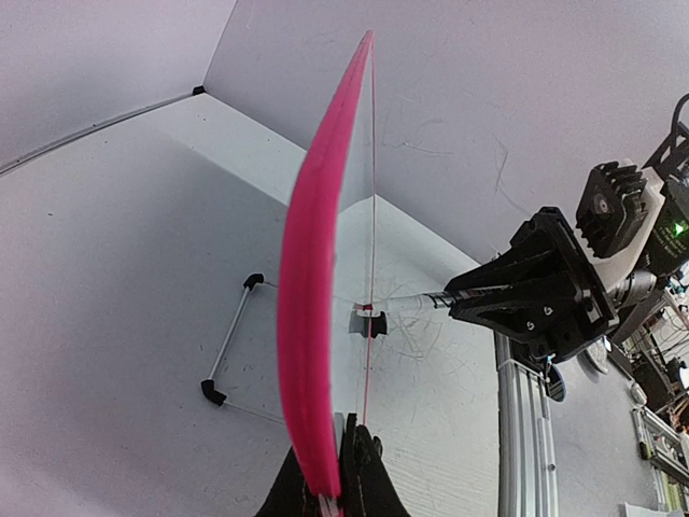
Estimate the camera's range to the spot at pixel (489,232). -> Roughly 29.1 in.
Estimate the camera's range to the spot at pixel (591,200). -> Roughly 7.0 in.
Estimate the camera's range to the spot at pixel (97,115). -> Roughly 18.6 in.
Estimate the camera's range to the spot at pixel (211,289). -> Roughly 14.7 in.
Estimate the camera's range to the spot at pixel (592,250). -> Roughly 7.5 in.
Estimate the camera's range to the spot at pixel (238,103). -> Roughly 29.0 in.
